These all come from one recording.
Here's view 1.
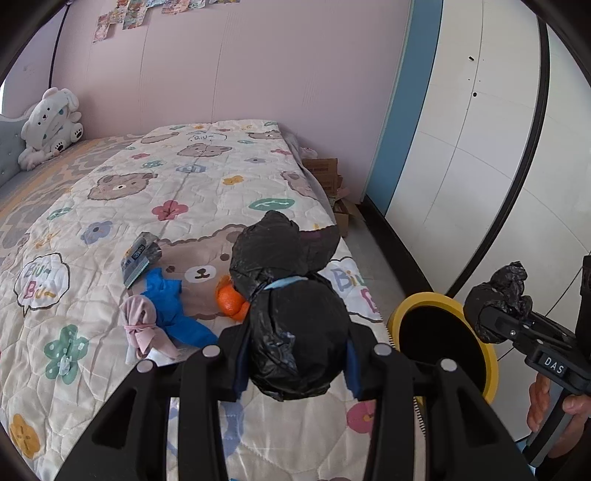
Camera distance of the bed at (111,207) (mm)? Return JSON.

{"answer_mm": 412}

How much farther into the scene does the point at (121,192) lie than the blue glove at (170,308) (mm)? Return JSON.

{"answer_mm": 241}

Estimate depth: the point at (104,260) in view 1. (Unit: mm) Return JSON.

{"answer_mm": 287}

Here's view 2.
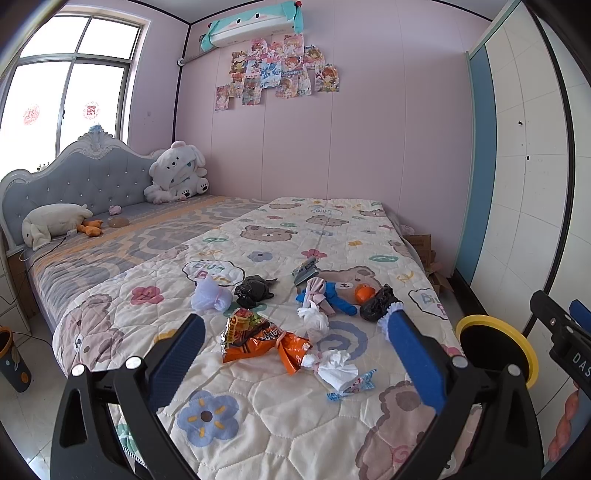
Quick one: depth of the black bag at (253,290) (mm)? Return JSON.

{"answer_mm": 452}

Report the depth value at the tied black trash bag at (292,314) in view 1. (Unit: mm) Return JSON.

{"answer_mm": 89}

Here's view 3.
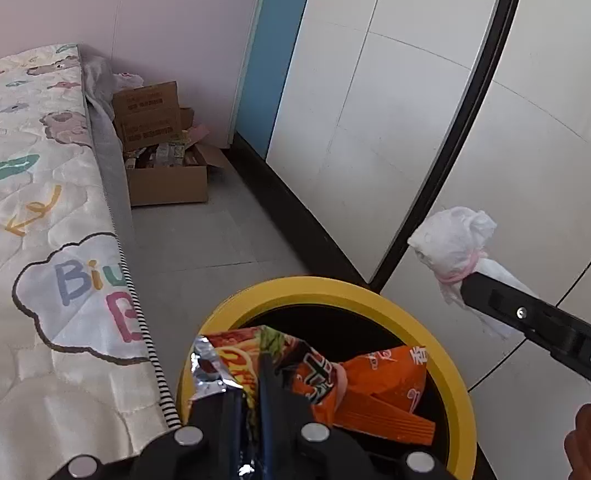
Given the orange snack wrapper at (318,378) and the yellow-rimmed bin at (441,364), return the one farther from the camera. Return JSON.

{"answer": "yellow-rimmed bin"}

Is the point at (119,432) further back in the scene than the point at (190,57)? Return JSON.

{"answer": false}

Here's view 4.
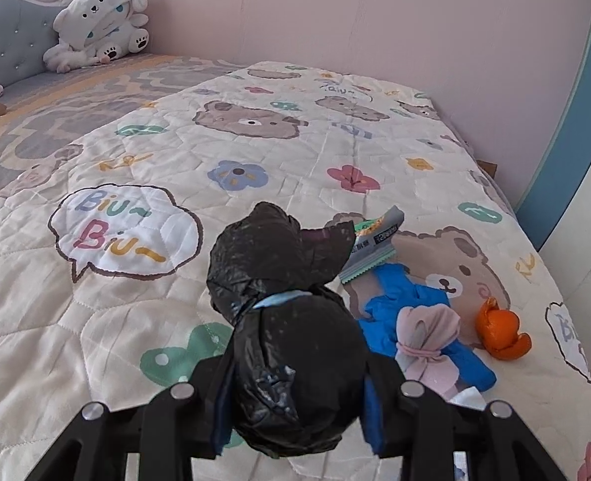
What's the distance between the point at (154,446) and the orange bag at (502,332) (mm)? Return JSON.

{"answer_mm": 287}

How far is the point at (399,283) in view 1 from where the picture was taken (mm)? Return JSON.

{"answer_mm": 1253}

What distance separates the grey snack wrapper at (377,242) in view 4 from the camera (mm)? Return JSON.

{"answer_mm": 265}

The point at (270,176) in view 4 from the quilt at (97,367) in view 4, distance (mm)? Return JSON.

{"answer_mm": 313}

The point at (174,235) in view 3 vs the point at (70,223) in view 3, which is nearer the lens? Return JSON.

{"answer": "point at (70,223) in view 3"}

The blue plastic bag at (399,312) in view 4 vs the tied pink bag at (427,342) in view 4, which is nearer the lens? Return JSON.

{"answer": "tied pink bag"}

